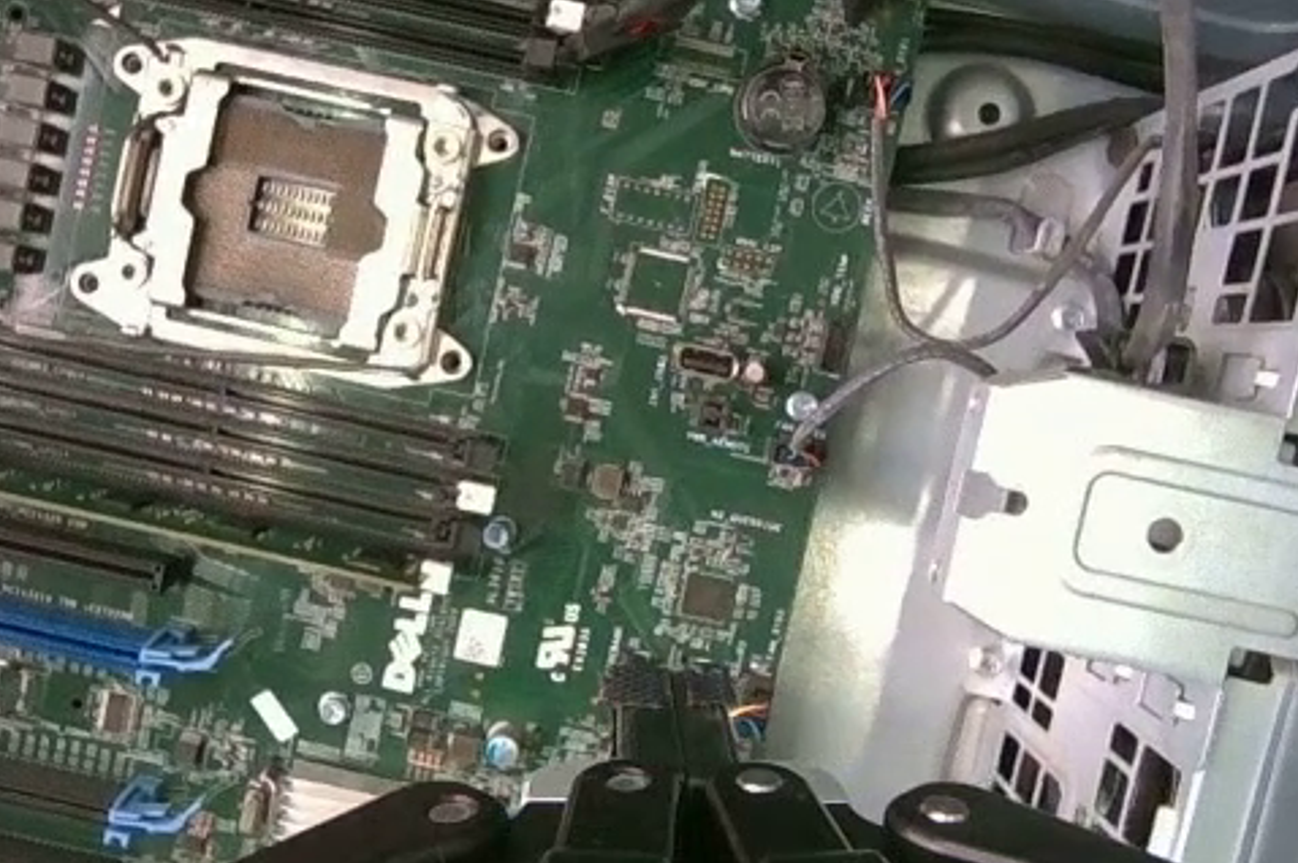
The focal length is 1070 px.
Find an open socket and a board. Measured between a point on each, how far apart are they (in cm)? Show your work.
Open socket: pixel (281, 207), depth ≈ 26.7 cm
Board: pixel (647, 234), depth ≈ 26.8 cm
Offset across the image ≈ 9.2 cm
Depth offset = 26.8 − 26.7 = 0.1 cm
Distance = √(offset across the image² + depth offset²) = √(9.2² + 0.1²) = 9.2 cm
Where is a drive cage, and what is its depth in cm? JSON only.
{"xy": [1272, 533], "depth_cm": 18.8}
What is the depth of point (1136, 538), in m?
0.188
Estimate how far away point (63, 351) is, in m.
0.268
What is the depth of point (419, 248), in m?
0.264
